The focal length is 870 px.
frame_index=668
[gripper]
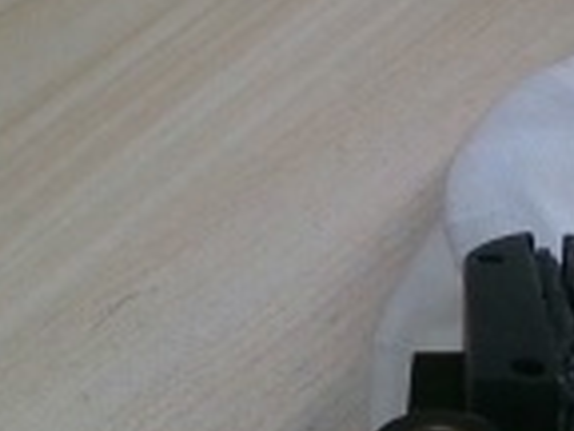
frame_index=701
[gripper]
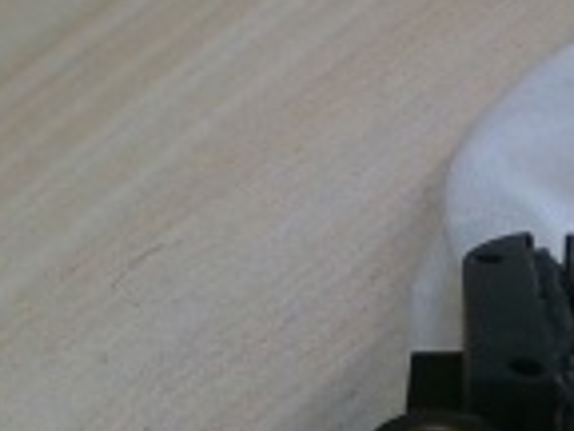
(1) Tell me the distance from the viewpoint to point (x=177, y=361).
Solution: 13.1 centimetres
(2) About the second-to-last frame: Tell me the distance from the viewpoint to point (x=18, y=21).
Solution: 19.2 centimetres
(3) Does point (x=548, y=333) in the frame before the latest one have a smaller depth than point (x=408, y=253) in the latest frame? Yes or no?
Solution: Yes
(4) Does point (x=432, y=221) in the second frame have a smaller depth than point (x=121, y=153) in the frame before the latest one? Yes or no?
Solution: Yes
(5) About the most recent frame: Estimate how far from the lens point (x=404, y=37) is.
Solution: 15.7 centimetres
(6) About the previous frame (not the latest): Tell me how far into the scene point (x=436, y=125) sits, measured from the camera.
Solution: 16.6 centimetres
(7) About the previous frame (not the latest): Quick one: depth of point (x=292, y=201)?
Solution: 16.1 centimetres
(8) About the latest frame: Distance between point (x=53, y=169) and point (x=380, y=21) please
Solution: 6.1 centimetres
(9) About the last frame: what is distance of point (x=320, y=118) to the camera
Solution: 15.1 centimetres
